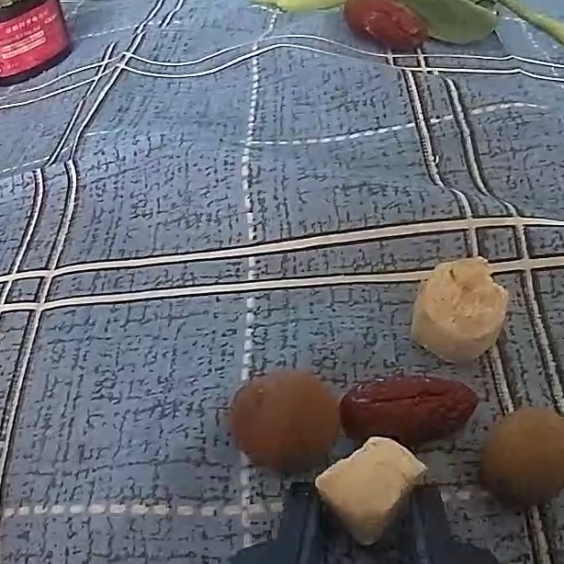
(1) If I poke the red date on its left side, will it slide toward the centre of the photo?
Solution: No.
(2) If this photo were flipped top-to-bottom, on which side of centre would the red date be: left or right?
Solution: Right.
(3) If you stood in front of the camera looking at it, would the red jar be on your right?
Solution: Yes.
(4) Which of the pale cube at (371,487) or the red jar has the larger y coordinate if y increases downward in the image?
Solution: The pale cube.
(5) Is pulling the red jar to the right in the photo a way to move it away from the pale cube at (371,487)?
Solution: No.
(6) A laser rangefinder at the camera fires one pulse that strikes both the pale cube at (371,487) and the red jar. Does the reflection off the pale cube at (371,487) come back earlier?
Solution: Yes.
